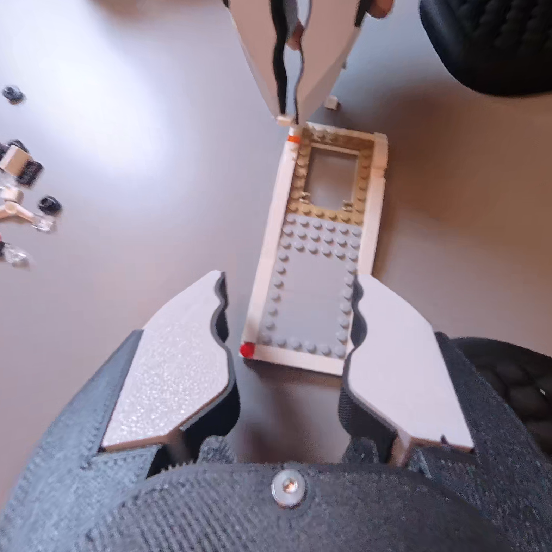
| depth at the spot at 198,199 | 18 cm. |
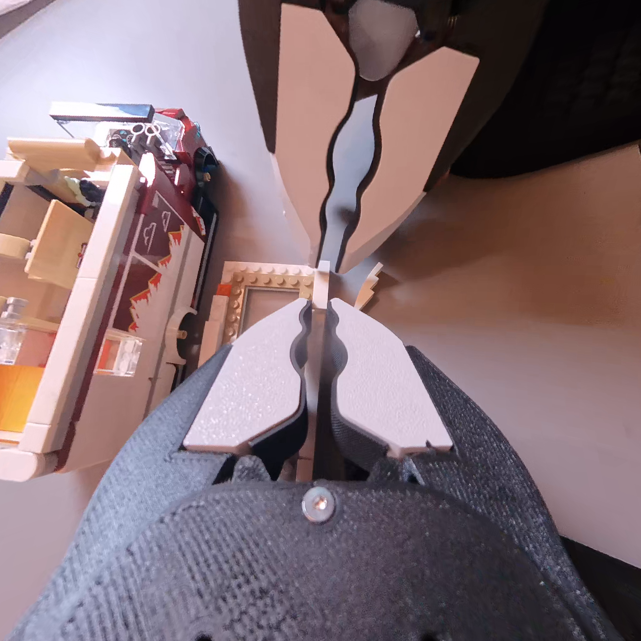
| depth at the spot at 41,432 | 8 cm. |
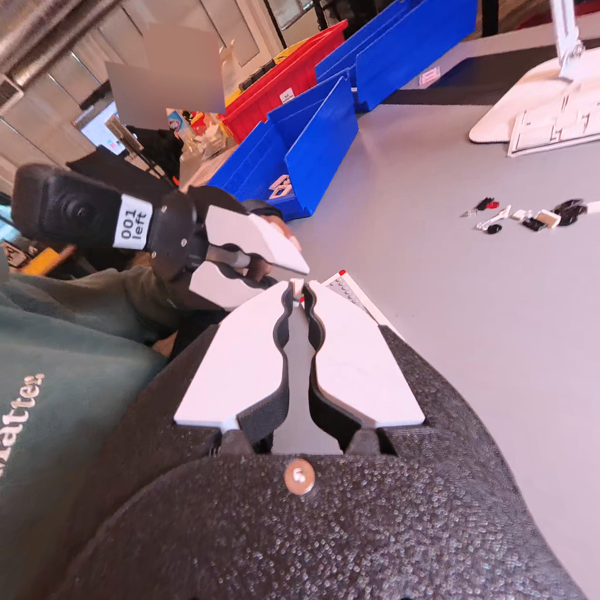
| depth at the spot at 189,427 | 6 cm. |
